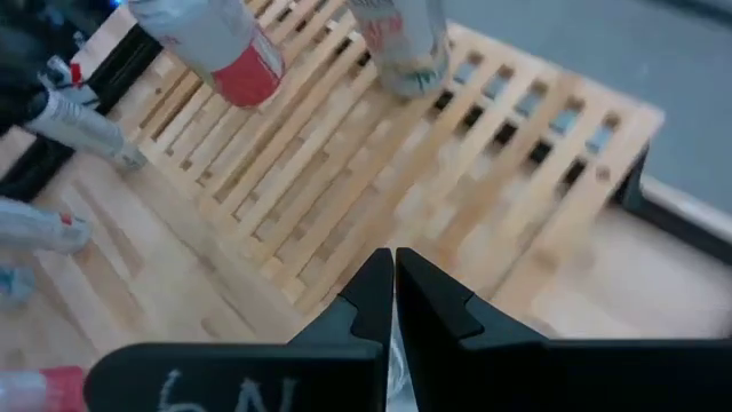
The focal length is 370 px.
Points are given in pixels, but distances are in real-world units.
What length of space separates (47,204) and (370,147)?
0.628 m

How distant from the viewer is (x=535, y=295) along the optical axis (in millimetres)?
228

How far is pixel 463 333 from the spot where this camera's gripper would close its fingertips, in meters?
0.049

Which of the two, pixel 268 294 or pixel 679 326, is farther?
pixel 268 294

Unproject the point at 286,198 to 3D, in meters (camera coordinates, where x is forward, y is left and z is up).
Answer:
(0.303, 0.063, 0.004)

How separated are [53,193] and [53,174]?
38mm

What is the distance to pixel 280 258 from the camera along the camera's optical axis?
286mm

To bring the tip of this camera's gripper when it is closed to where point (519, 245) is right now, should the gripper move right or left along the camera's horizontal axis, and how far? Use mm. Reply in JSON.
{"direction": "right", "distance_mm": 90}

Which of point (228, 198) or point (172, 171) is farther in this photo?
point (172, 171)

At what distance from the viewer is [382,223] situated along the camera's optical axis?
0.269 meters

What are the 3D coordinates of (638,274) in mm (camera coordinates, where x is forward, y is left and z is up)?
(355, -266, -69)

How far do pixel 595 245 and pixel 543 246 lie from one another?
0.607 ft

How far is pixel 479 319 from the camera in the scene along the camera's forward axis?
0.064 m

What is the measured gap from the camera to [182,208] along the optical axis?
0.536 meters

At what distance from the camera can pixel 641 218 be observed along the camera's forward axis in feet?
1.196

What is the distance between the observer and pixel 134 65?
25.09 inches

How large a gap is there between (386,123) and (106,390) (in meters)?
0.274

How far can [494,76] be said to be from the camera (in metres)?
0.279

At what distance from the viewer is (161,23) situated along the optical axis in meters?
0.235

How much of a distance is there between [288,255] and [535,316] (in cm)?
25.6

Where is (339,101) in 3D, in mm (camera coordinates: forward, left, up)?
(311, 21, 85)

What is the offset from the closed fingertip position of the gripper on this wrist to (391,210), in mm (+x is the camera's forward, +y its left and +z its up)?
(161, -10, 13)

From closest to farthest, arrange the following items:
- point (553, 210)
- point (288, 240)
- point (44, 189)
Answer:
point (553, 210), point (288, 240), point (44, 189)

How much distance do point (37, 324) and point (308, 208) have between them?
21.40 inches

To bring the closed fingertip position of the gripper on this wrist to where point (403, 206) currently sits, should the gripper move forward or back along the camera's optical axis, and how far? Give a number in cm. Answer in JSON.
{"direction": "forward", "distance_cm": 16.1}

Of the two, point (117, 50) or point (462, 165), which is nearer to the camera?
point (462, 165)

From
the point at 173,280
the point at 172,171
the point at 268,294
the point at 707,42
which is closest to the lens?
the point at 172,171
